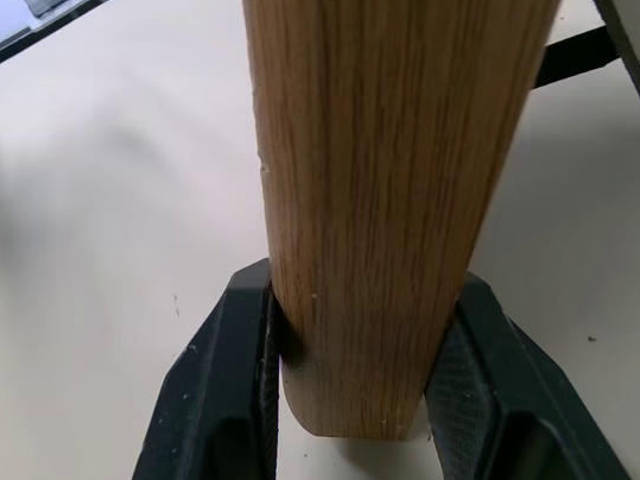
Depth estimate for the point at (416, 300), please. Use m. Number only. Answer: 0.067
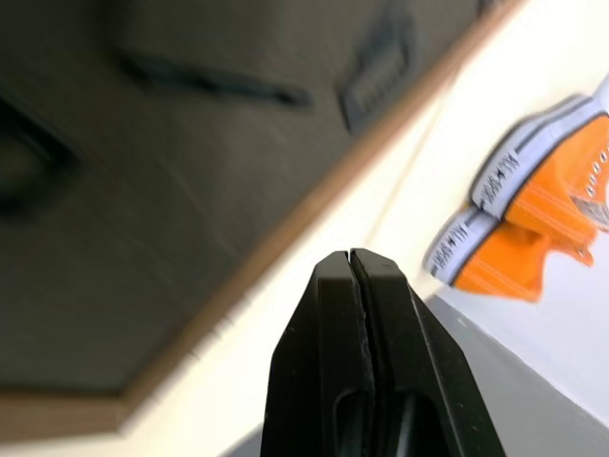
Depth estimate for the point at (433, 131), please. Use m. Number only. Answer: 0.203
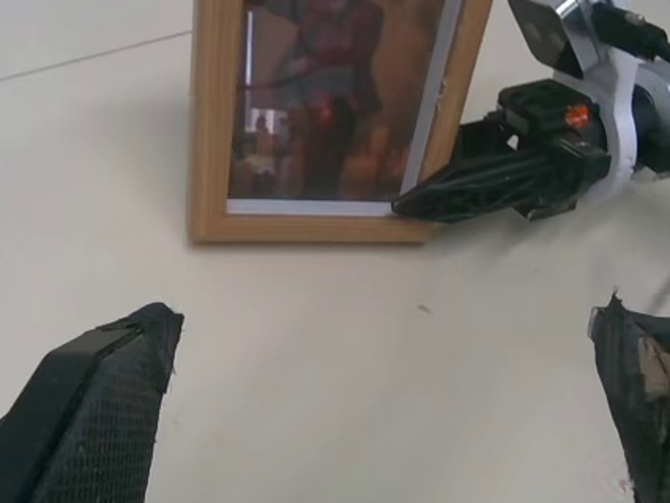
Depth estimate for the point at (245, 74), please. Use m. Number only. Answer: 0.246
